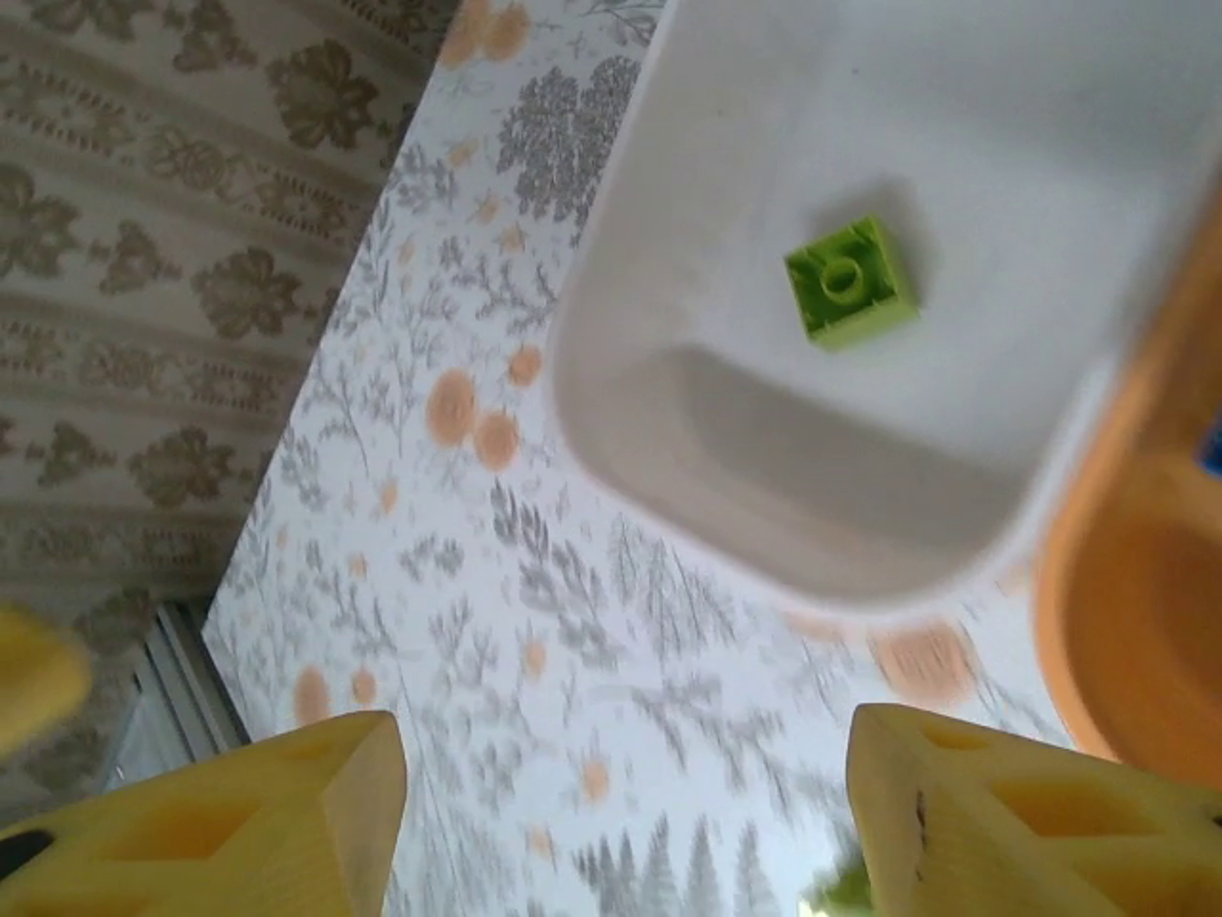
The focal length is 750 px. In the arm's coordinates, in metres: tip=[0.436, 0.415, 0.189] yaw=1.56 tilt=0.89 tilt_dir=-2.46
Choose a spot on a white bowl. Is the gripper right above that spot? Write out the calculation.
White bowl: at (762, 488)
Where the gripper would land: (967, 660)
Offset right in the image ~ -0.064 m
Offset up in the image ~ 0.060 m
Image right, in the arm's axes = (cos(yaw), sin(yaw)) = (cos(1.56), sin(1.56)) = (0.011, 1.000)
Image up, in the arm's axes = (-sin(yaw), cos(yaw)) = (-1.000, 0.011)
Move = offset right * image right + offset up * image up = -0.064 * (0.011, 1.000) + 0.060 * (-1.000, 0.011) = (-0.061, -0.063) m
Goal = tip + move = (0.436, 0.415) + (-0.061, -0.063) = (0.375, 0.352) m
Distance to move = sqrt((-0.061)**2 + (-0.063)**2) = 0.088 m
Lined up (within 0.02 m)? 0.088 >= 0.02, so no
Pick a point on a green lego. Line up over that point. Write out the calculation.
Green lego: at (848, 281)
Where the gripper would land: (967, 660)
Offset right in the image ~ -0.018 m
Offset up in the image ~ 0.121 m
Image right, in the arm's axes = (cos(yaw), sin(yaw)) = (cos(1.56), sin(1.56)) = (0.011, 1.000)
Image up, in the arm's axes = (-sin(yaw), cos(yaw)) = (-1.000, 0.011)
Move = offset right * image right + offset up * image up = -0.018 * (0.011, 1.000) + 0.121 * (-1.000, 0.011) = (-0.121, -0.017) m
Goal = tip + move = (0.436, 0.415) + (-0.121, -0.017) = (0.315, 0.398) m
Distance to move = sqrt((-0.121)**2 + (-0.017)**2) = 0.122 m
Lined up before the move (within 0.02 m)? 0.122 >= 0.02, so no
